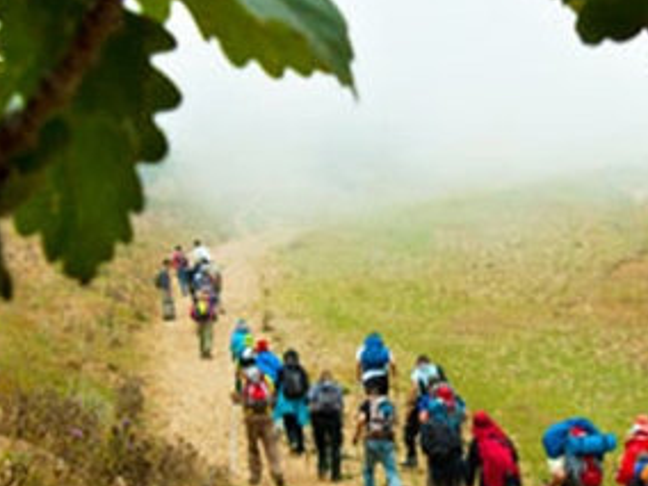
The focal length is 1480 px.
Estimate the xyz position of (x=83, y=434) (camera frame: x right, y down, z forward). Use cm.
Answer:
(-193, 155, 1207)

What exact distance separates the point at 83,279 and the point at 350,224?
57916mm

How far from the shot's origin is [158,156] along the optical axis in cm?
120

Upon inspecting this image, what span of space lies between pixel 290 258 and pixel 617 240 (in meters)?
11.0

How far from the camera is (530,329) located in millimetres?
37749

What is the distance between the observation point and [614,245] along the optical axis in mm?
48905

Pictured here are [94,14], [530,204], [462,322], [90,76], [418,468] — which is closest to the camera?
[94,14]

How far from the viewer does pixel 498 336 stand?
36664mm

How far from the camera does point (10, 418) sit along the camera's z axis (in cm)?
1158

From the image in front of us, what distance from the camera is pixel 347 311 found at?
37824 mm

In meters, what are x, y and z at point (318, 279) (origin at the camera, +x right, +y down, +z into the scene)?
(-0.15, 1.09, 44.17)

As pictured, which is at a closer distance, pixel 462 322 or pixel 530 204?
pixel 462 322

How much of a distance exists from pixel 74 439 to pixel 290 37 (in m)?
10.9

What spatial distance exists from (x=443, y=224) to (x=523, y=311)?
16960 millimetres

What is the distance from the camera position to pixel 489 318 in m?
39.1

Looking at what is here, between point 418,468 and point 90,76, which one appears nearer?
point 90,76

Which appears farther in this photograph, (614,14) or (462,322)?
(462,322)

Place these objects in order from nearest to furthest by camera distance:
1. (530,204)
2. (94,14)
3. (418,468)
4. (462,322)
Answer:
(94,14) → (418,468) → (462,322) → (530,204)

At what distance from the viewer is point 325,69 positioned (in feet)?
3.41

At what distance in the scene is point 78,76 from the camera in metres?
0.92

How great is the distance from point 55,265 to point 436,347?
3369cm

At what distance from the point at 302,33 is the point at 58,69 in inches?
6.4

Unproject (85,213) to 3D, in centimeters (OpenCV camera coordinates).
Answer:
(-17, -2, 109)
